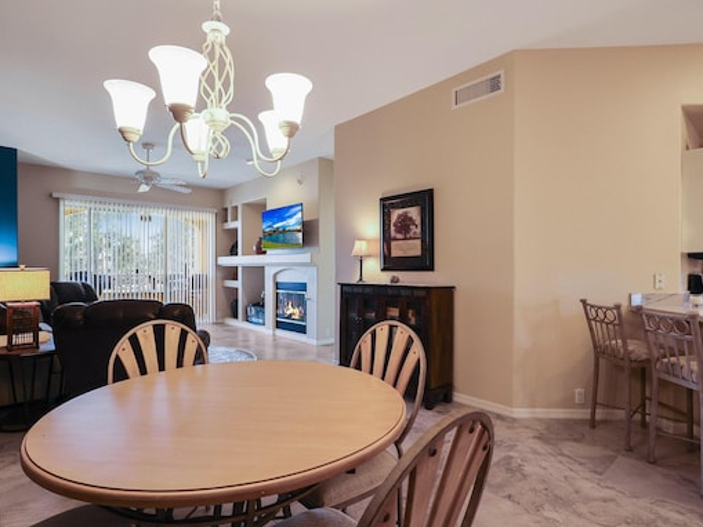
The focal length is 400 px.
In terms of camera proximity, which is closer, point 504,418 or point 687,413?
point 687,413

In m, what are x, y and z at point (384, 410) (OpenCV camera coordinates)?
(0.10, 0.46, 1.24)

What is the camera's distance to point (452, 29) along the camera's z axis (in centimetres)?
278

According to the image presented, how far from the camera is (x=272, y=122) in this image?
2083 mm

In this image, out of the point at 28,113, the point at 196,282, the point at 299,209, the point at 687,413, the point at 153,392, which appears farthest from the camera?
the point at 196,282

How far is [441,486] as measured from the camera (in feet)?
2.50

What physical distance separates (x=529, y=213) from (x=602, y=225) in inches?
21.0

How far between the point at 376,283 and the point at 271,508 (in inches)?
118

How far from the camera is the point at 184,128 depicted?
72.1 inches

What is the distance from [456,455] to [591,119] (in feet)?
10.3

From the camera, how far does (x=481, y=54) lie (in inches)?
124

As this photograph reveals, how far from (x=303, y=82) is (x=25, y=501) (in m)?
2.44

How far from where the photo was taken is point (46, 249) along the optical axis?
647cm

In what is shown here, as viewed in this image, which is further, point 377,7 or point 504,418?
point 504,418

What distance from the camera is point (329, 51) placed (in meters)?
3.05

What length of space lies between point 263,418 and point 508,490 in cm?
158

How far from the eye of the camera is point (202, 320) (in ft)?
26.9

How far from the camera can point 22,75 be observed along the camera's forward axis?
341 cm

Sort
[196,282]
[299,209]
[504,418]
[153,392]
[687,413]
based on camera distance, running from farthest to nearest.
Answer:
[196,282], [299,209], [504,418], [687,413], [153,392]

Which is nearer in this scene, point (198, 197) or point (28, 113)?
point (28, 113)

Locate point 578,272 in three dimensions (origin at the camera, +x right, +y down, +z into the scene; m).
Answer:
(1.72, 0.07, 3.03)

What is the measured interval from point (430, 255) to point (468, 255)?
1.29 ft

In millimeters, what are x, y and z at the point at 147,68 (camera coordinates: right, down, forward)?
(-1694, -1619, 3306)
